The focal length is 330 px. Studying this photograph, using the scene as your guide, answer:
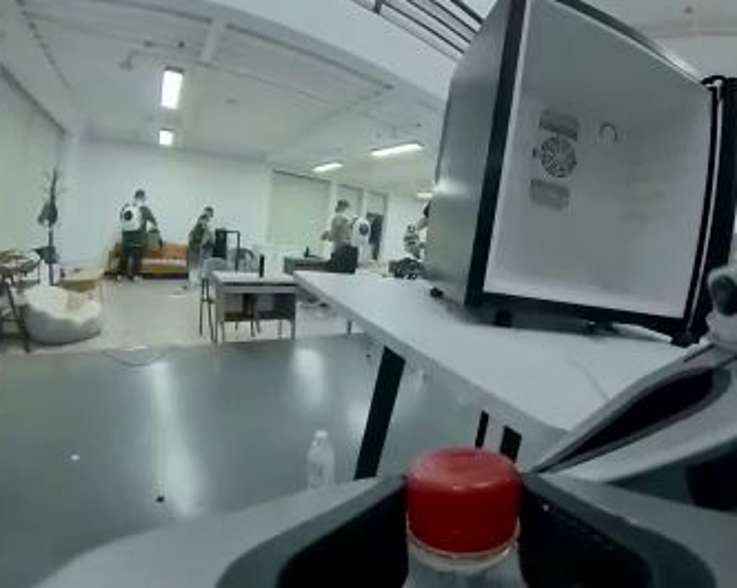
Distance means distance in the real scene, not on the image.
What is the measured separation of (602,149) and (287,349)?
2.46 meters

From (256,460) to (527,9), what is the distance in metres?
1.50

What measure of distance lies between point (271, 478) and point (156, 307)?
13.691 ft

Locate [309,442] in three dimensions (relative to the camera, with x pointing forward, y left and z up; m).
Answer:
(1.384, 0.269, -0.625)

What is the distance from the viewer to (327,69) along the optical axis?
3188mm

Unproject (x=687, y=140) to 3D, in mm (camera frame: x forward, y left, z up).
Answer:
(395, -540, 293)

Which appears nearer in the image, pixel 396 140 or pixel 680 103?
pixel 680 103

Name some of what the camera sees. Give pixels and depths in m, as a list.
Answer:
- white table (491,365): 0.259 m

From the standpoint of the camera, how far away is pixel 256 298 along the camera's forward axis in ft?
9.30

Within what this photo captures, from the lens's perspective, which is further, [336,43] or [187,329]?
[187,329]

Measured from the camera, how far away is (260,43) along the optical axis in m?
2.78

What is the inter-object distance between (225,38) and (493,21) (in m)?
3.39

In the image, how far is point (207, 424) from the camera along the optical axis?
1469 mm

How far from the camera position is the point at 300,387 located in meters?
1.95

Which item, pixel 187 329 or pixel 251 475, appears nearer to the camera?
pixel 251 475

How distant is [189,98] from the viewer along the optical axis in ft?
13.48

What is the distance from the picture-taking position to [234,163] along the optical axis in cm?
654.5

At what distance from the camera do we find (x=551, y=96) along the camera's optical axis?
1.760ft
